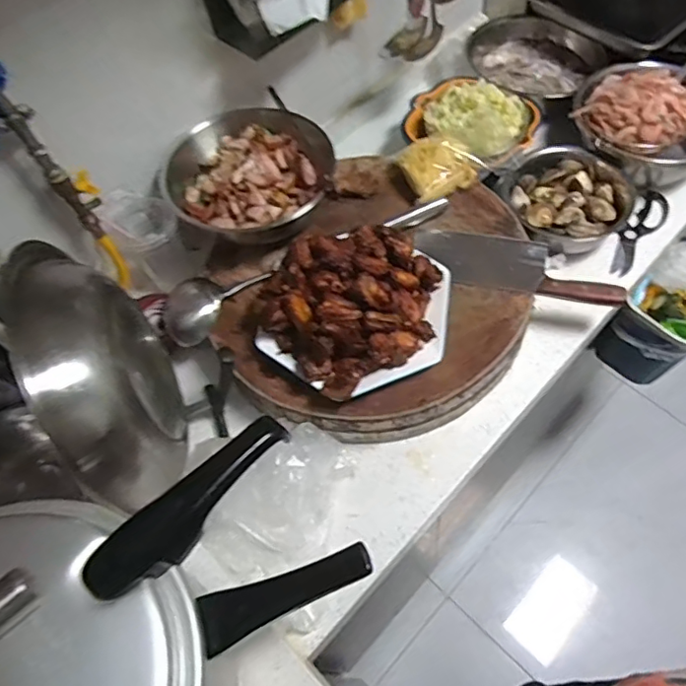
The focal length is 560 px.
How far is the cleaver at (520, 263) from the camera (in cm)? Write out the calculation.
Endpoints: (431, 258), (625, 288)
Physical size: about 28.2 cm
Apparent size = sqrt((625 - 431)^2 + (288 - 258)^2) = 196 px
Depth = focal length * physical size / apparent size = 560 * 28.2 / 196 = 80.6 cm
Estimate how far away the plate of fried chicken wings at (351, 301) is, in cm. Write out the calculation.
Endpoints: (254, 312), (448, 312)
Physical size: about 25.0 cm
Apparent size = 448 - 254 = 194 px
Depth = focal length * physical size / apparent size = 560 * 25.0 / 194 = 72.2 cm
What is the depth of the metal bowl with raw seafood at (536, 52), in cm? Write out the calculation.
Endpoints: (474, 31), (584, 81)
Physical size: about 23.7 cm
Apparent size = sqrt((584 - 474)^2 + (81 - 31)^2) = 121 px
Depth = focal length * physical size / apparent size = 560 * 23.7 / 121 = 109.7 cm
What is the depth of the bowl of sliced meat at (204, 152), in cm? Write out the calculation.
Endpoints: (161, 173), (332, 173)
Physical size: about 25.2 cm
Apparent size = 332 - 161 = 171 px
Depth = focal length * physical size / apparent size = 560 * 25.2 / 171 = 82.5 cm
